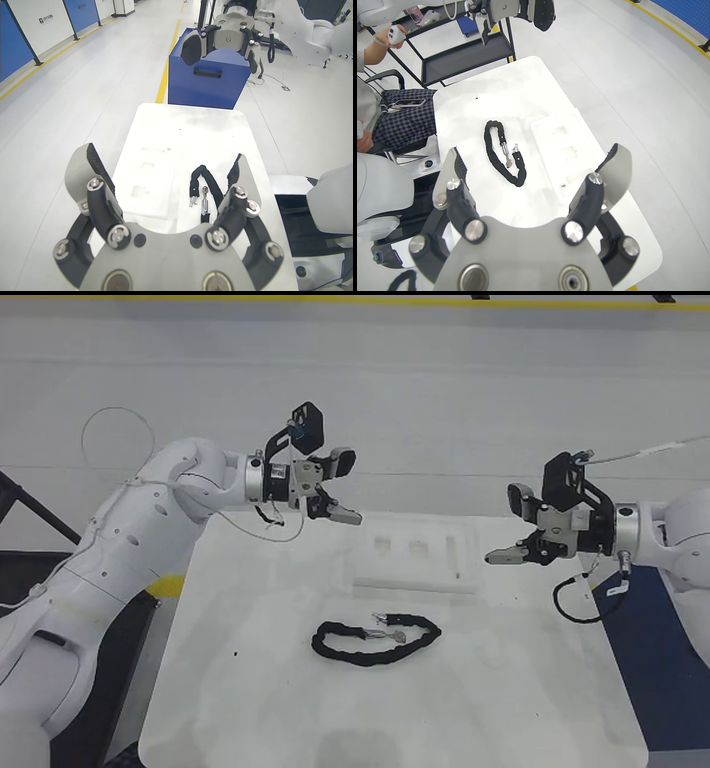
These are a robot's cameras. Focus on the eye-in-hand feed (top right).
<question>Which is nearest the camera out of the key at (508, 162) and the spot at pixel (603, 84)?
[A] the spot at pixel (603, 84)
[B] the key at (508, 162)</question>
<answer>[B] the key at (508, 162)</answer>
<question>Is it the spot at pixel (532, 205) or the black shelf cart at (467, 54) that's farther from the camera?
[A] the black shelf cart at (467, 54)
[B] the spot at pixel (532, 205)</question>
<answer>[A] the black shelf cart at (467, 54)</answer>
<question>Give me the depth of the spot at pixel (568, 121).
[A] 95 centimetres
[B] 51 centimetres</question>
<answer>[B] 51 centimetres</answer>
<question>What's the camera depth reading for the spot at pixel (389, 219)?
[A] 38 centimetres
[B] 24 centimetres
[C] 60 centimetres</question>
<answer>[A] 38 centimetres</answer>
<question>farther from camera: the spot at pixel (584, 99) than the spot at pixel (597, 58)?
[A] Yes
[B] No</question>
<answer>[B] No</answer>
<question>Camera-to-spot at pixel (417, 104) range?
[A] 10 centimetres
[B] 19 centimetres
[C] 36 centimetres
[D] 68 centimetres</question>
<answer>[D] 68 centimetres</answer>
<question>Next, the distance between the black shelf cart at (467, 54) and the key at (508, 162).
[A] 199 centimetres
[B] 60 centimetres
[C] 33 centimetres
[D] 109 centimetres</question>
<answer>[D] 109 centimetres</answer>
